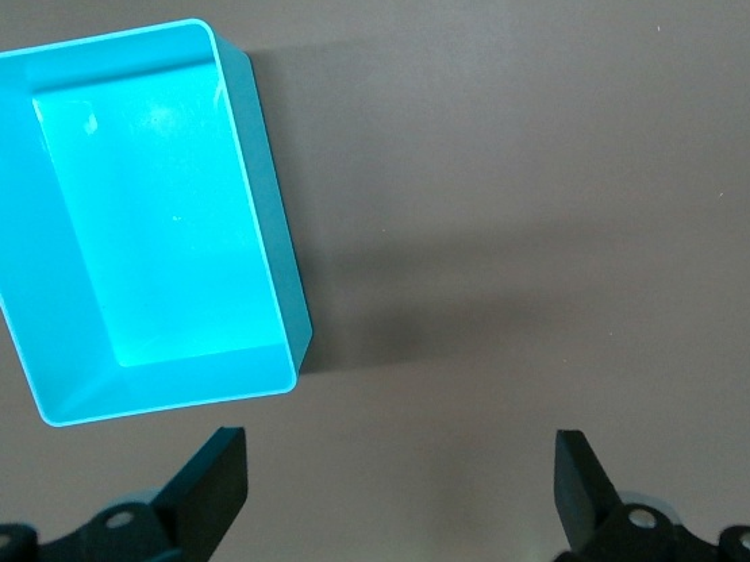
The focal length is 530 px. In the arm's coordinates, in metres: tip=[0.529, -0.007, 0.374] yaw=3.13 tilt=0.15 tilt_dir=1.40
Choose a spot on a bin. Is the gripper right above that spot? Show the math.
Bin: pixel (272, 203)
Spot straight below the gripper: (435, 216)
Offset right in the picture: about -0.151 m
Offset up in the picture: about 0.023 m
Picture right, in the arm's axes = (cos(yaw), sin(yaw)) = (cos(3.13), sin(3.13)) = (-1.000, 0.012)
Picture up, in the arm's axes = (-sin(yaw), cos(yaw)) = (-0.012, -1.000)
Move = offset right * picture right + offset up * picture up = -0.151 * (-1.000, 0.012) + 0.023 * (-0.012, -1.000) = (0.151, -0.025) m
Goal = tip + move = (0.529, -0.007) + (0.151, -0.025) = (0.680, -0.032) m
Distance to move = sqrt(0.151^2 + (-0.025)^2) = 0.153 m
Lined up (within 0.02 m)? 0.153 >= 0.02, so no
